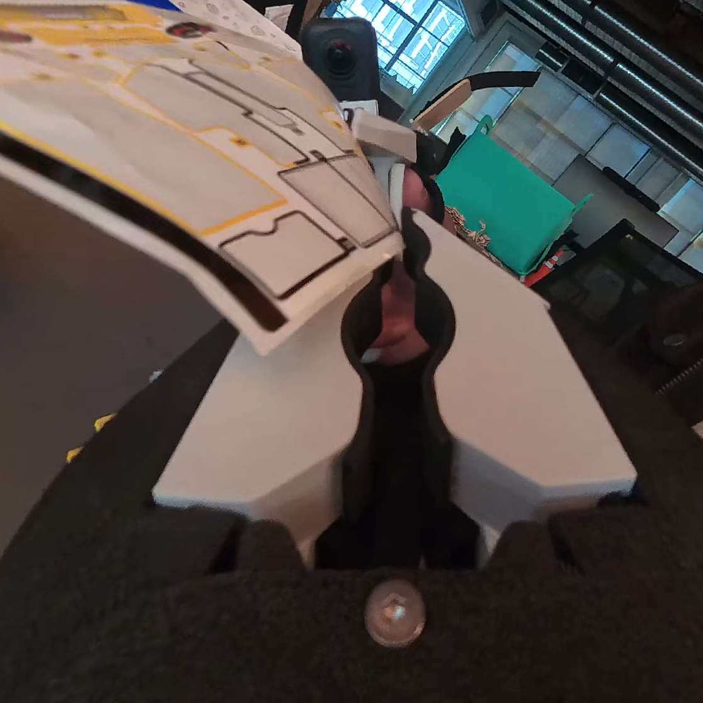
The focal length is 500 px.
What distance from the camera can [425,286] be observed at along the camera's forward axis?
0.104 meters

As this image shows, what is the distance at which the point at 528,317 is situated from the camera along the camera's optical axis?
0.091 m

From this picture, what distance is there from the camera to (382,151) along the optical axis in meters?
0.182

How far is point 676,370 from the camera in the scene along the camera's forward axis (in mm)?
287

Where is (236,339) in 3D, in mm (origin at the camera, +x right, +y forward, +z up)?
(-19, 92, 4)

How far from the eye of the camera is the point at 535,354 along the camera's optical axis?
0.276ft

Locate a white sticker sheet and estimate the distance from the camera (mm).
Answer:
[144, 116], 83 mm

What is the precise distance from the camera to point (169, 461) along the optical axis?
75 millimetres

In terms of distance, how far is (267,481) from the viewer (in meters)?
0.072

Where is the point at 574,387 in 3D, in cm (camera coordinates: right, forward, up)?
(3.6, 7.8, -0.4)

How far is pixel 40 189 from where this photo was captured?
0.068m
